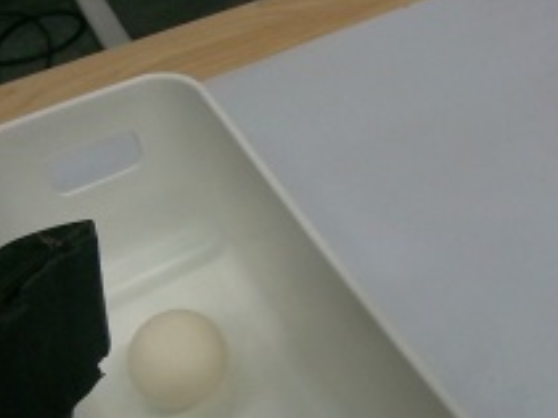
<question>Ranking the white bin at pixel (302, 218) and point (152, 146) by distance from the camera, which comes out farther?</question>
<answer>Point (152, 146) is further away.</answer>
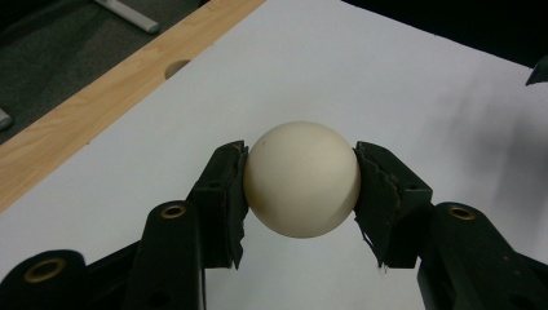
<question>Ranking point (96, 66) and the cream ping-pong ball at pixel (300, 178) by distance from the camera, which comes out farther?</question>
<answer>Point (96, 66) is further away.</answer>
